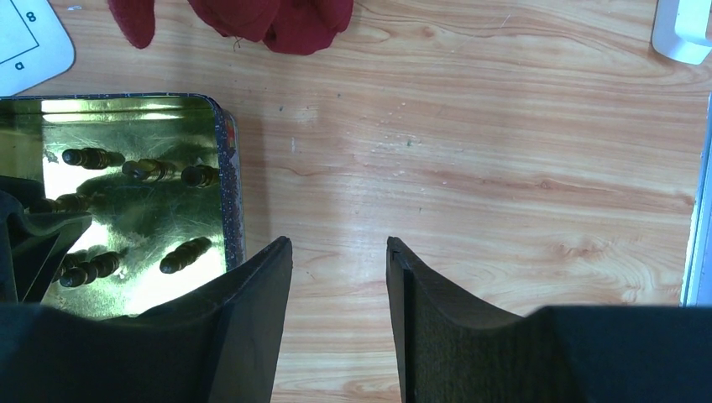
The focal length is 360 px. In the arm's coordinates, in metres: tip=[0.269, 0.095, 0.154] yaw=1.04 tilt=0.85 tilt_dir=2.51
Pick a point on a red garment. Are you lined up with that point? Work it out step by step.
Red garment: pixel (297, 25)
Where the gripper would land if lowered vertically: (326, 219)
Error right in the image ≈ -0.021 m
Error up in the image ≈ 0.137 m
Image right, in the arm's axes = (cos(yaw), sin(yaw)) = (cos(1.04), sin(1.04)) = (0.506, 0.862)
Image up, in the arm's axes = (-sin(yaw), cos(yaw)) = (-0.862, 0.506)
Move = error right × image right + error up × image up = -0.021 × (0.506, 0.862) + 0.137 × (-0.862, 0.506) = (-0.129, 0.051) m
New position = tip + move = (0.269, 0.095) + (-0.129, 0.051) = (0.140, 0.146) m
Distance to move = √((-0.129)² + 0.051²) = 0.139 m
Lined up (within 0.02 m)? 0.139 ≥ 0.02, so no
